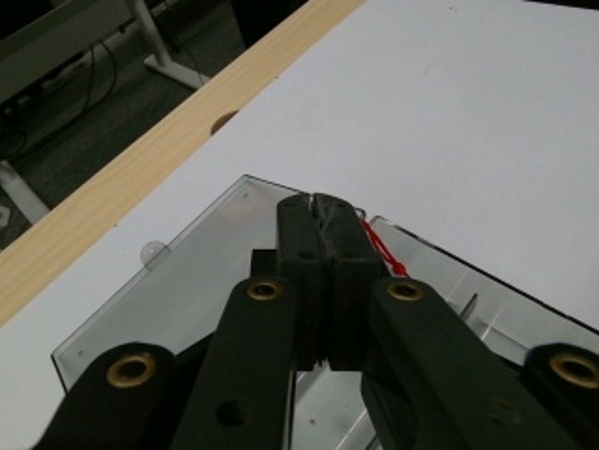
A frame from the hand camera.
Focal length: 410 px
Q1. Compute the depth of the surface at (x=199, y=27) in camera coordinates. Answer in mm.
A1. Approx. 1887mm.

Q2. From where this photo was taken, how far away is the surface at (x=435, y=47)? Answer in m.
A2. Approx. 0.377m.

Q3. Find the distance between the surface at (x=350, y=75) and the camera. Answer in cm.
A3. Approx. 37.3cm.

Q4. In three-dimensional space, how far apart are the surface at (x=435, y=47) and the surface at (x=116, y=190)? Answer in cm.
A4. Approx. 32.4cm.

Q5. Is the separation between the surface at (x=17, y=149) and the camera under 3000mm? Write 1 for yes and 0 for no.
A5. 1

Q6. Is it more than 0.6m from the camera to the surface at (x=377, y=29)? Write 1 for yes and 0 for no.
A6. 0

